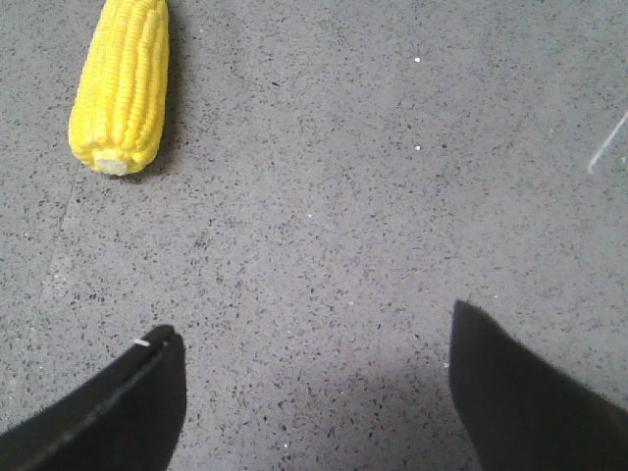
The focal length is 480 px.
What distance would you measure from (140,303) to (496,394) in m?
0.21

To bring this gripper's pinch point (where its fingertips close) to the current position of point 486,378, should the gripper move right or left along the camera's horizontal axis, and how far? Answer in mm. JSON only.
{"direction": "right", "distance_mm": 32}

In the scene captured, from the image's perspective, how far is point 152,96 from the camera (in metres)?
0.30

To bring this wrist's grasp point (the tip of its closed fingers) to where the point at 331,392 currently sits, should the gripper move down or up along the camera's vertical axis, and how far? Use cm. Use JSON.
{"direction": "down", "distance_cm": 5.2}

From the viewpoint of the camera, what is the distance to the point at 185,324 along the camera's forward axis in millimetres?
259

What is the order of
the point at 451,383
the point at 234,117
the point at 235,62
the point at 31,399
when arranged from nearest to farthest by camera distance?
the point at 451,383
the point at 31,399
the point at 234,117
the point at 235,62

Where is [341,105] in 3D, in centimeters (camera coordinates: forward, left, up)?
(33.7, -2.2, 8.3)

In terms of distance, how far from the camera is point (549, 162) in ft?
1.03

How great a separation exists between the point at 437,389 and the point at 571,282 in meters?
0.10

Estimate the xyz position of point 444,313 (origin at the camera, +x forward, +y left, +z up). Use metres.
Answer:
(0.263, -0.073, -0.048)

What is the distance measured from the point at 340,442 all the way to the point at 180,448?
7.6 cm

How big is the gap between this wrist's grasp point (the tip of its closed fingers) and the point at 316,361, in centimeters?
13.9

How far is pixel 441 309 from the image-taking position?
26.4 centimetres

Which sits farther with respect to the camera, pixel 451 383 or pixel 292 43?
pixel 292 43

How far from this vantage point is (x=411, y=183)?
1.001 ft

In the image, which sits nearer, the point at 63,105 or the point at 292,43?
the point at 63,105

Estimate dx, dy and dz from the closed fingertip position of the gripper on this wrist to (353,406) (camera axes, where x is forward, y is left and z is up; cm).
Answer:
(12.3, -1.8, -5.8)

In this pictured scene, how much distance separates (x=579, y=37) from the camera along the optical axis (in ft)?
1.22

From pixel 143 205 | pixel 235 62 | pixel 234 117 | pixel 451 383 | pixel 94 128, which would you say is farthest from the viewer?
pixel 235 62

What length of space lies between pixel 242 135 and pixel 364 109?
86 mm

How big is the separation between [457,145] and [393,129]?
4.3 cm

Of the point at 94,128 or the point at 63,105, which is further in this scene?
the point at 63,105

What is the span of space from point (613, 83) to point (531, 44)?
0.06 meters

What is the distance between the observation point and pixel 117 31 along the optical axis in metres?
0.31

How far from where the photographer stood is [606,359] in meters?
0.25

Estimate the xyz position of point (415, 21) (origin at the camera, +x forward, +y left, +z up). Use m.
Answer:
(0.381, -0.082, 0.159)

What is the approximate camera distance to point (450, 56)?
0.36m
